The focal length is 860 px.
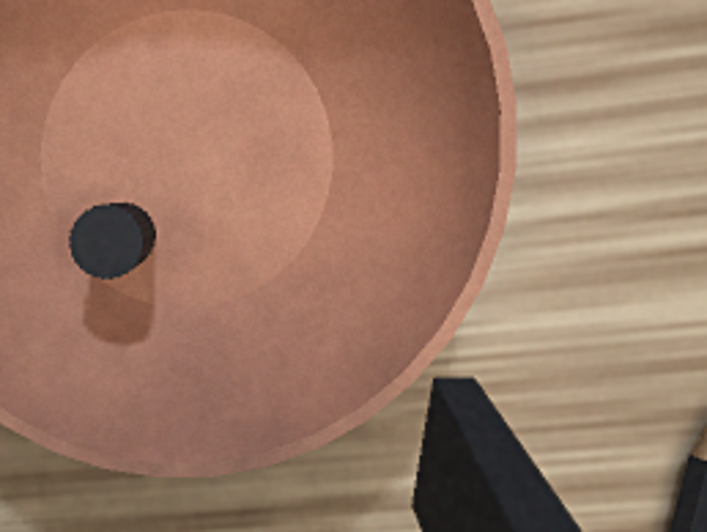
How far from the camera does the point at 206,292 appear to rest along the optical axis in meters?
0.21

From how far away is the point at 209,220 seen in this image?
0.697 ft

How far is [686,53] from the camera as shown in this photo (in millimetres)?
227

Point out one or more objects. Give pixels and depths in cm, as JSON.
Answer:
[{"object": "cap", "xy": [110, 239], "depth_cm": 18.2}, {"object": "bowl", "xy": [201, 100], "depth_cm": 21.0}]

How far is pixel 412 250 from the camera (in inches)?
7.81

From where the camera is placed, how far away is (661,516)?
23.7cm

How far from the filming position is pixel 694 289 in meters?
0.23

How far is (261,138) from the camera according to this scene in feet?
0.70
